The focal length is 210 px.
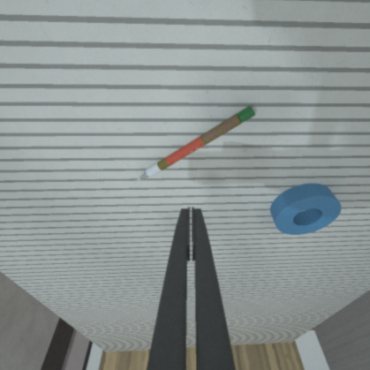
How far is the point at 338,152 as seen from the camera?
0.195 m

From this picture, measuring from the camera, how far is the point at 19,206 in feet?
0.799

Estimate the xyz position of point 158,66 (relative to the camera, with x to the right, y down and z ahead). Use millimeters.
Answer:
(-18, -83, 140)

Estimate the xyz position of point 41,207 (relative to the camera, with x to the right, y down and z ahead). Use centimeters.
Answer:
(-16.1, 2.4, 24.5)

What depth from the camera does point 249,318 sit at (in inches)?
23.04

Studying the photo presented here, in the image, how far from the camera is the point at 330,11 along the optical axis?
117mm

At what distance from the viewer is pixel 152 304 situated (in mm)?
481

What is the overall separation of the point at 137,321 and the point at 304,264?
0.432 m

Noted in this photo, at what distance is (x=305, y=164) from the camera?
0.206 meters

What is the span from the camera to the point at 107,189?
22.6 centimetres

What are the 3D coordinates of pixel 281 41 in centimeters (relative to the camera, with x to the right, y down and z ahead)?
(6.4, -9.5, 12.9)

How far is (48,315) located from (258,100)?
1.043 meters

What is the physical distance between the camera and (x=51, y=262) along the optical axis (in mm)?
335

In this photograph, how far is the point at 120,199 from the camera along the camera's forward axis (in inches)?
9.34

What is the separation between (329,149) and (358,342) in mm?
773
